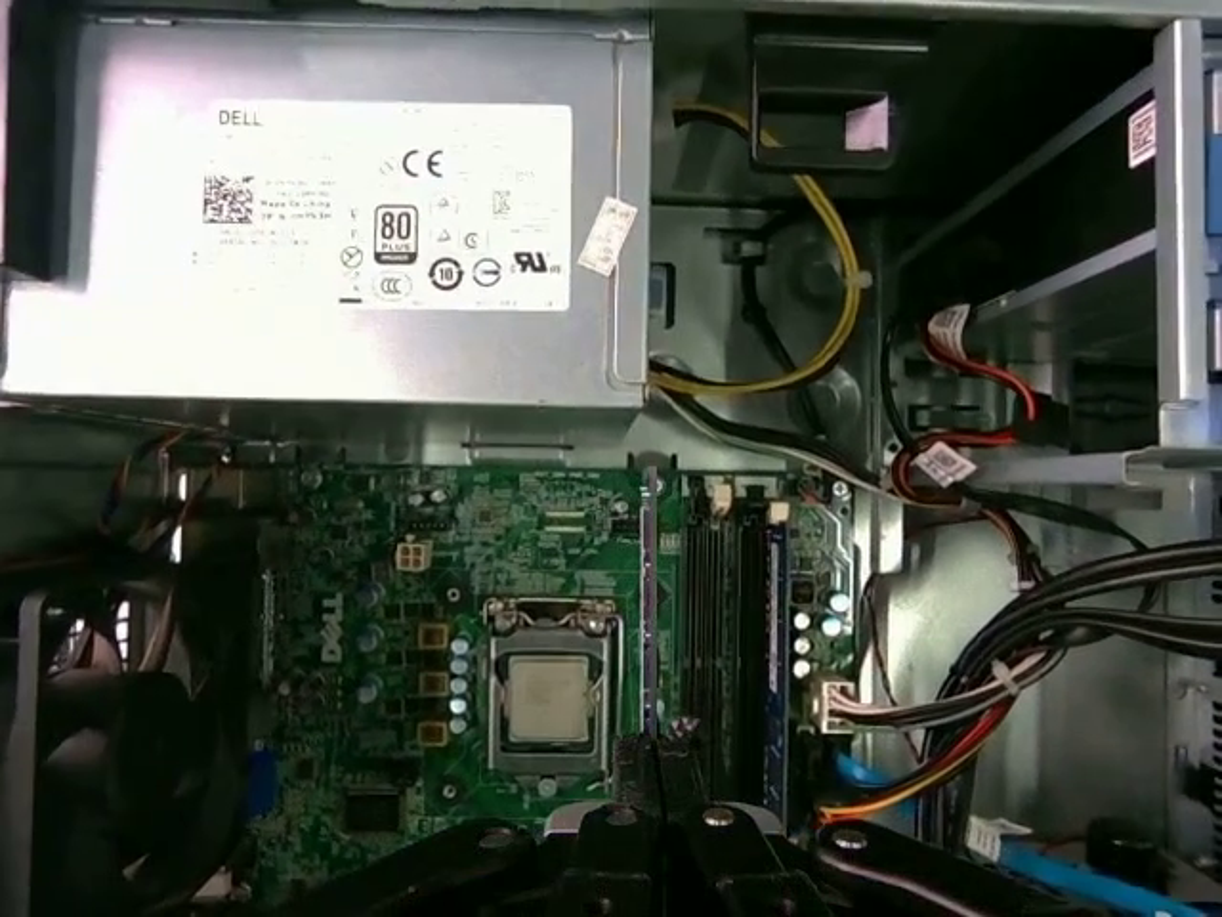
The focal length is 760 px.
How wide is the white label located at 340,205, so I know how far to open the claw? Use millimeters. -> 42 mm
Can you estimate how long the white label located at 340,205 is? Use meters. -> 0.074 m
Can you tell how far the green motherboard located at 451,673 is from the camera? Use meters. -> 0.290 m
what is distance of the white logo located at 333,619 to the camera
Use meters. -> 0.291 m
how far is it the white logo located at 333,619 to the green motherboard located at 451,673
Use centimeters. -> 5.0 cm
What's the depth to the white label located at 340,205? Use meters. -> 0.153 m
